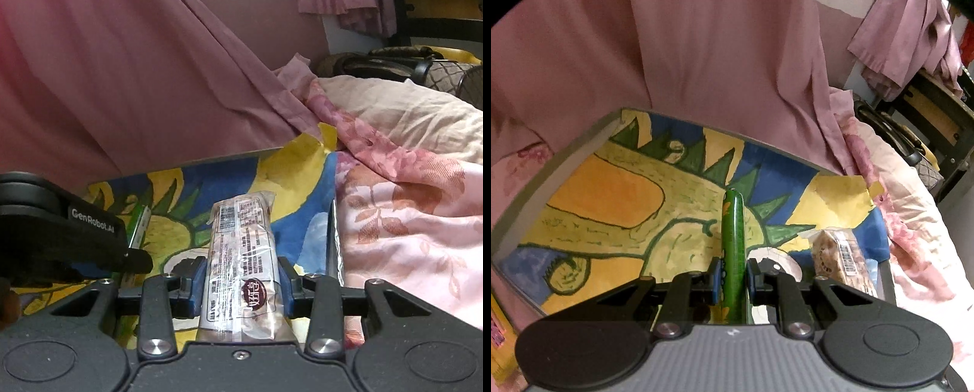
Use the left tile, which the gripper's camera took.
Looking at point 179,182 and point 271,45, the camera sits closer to point 179,182.
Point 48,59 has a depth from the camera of 336 mm.
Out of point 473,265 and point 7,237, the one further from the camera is point 473,265.
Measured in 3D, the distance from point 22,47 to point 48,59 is 56 mm.
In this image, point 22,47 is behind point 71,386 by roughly 264 mm.
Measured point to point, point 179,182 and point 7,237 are 250 mm apart.
